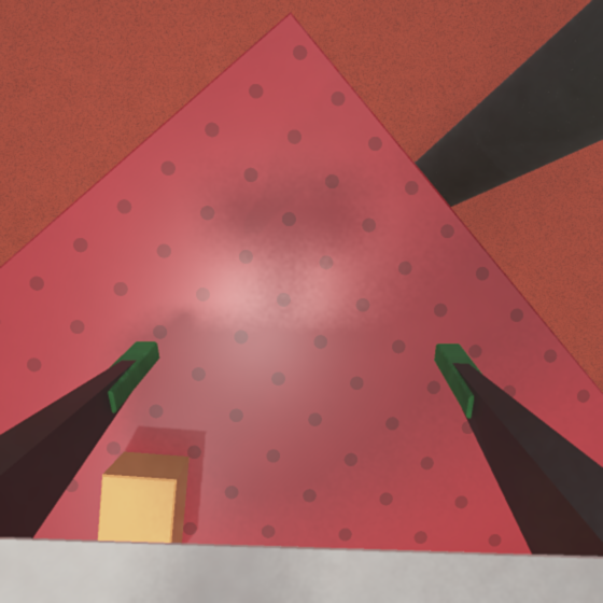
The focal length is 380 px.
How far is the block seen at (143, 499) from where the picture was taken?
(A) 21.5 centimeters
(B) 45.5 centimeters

(A)

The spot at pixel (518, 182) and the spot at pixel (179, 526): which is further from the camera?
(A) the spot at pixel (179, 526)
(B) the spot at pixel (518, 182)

(B)

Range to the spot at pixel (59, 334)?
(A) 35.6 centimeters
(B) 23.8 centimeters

(B)

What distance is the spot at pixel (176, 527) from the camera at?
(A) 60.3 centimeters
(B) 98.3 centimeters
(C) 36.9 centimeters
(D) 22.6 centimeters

(D)

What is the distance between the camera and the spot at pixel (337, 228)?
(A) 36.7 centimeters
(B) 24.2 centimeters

(B)

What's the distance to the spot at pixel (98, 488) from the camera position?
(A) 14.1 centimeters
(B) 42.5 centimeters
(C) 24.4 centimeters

(C)

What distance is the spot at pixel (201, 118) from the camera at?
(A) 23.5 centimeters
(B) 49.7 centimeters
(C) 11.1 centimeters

(A)

